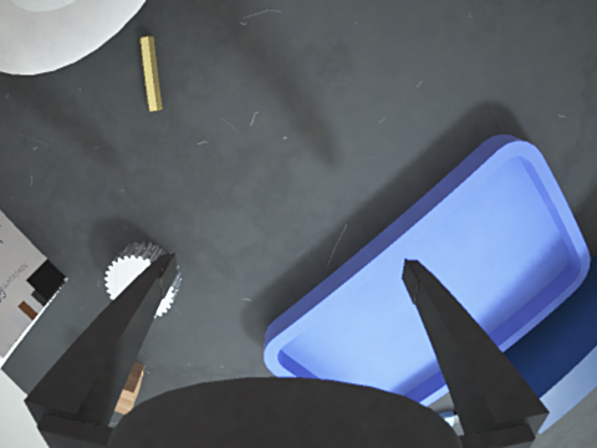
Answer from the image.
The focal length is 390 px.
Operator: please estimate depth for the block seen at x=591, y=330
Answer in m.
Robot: 0.199 m
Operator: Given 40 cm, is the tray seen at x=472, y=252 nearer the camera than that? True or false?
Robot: true
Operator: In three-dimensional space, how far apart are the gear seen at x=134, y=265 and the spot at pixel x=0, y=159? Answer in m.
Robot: 0.111 m
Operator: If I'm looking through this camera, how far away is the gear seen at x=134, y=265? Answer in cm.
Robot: 19.7 cm
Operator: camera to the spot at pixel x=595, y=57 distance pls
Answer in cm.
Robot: 17.4 cm
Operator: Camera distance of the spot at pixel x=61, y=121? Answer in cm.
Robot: 18.1 cm
